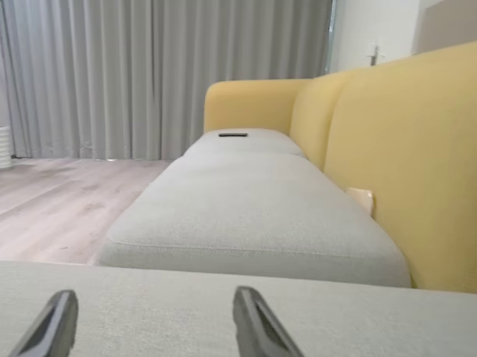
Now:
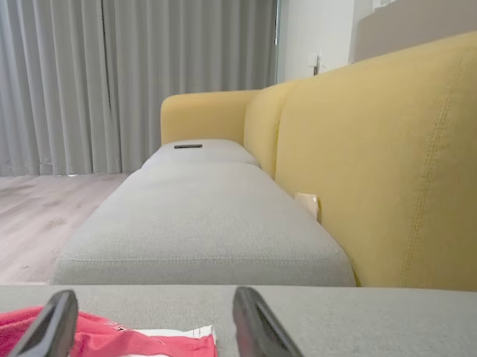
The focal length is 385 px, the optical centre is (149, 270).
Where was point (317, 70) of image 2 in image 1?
[375, 60]
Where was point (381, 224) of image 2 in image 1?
[445, 225]
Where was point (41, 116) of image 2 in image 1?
[84, 99]
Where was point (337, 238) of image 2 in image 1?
[393, 237]
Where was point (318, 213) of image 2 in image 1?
[373, 210]
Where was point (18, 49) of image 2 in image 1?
[65, 31]
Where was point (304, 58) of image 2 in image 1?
[361, 48]
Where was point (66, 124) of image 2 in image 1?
[109, 108]
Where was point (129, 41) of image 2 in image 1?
[177, 25]
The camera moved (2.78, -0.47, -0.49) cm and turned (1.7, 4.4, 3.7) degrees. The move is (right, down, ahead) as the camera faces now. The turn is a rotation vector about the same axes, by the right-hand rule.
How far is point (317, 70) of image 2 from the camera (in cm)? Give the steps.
Match in image 1: (375, 60)
Lens distortion: small
Without the rotation = (375, 60) rotated by (-1.7, -4.4, -3.7) degrees = (321, 70)
Shift in x = 321 - 317 = 4 px, too small to triangulate
Depth by eye: about 208.2 cm
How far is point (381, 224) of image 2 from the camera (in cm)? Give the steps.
Match in image 1: (445, 225)
Lens distortion: too large to triangulate
Depth by eye: about 62.7 cm
